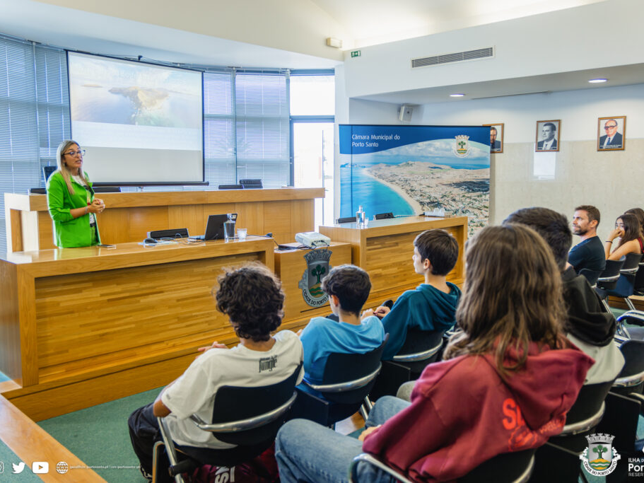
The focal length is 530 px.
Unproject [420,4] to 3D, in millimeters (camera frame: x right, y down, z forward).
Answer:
(1265, -3047, 6831)

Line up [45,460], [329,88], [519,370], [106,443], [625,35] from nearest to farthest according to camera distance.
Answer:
[519,370], [45,460], [106,443], [625,35], [329,88]

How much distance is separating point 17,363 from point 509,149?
6.82 m

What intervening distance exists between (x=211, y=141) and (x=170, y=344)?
17.1ft

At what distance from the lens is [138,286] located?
3.45 metres

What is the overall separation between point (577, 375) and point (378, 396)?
4.49 ft

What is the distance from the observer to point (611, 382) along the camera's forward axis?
5.55 ft

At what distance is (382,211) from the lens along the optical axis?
24.3 ft

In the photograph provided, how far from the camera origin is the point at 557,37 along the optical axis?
568 centimetres

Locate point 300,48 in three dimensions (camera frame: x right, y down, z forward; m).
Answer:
(-0.29, -2.63, 7.25)

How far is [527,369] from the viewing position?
1172 millimetres

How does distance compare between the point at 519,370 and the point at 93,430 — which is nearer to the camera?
the point at 519,370

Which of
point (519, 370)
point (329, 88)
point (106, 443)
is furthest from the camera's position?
point (329, 88)

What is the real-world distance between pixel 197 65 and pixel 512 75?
4.63m

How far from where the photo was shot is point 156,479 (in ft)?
6.47

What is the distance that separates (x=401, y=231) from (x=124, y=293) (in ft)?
9.12

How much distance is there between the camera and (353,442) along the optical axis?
61.4 inches

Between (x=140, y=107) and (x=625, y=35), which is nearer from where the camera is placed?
(x=625, y=35)

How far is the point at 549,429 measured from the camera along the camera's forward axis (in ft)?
4.11

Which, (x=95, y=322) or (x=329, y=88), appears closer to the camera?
(x=95, y=322)

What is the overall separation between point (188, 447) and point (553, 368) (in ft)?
3.98

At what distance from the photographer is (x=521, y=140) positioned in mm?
7616

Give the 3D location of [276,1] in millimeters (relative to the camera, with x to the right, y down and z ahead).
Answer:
(-586, -3118, 6909)
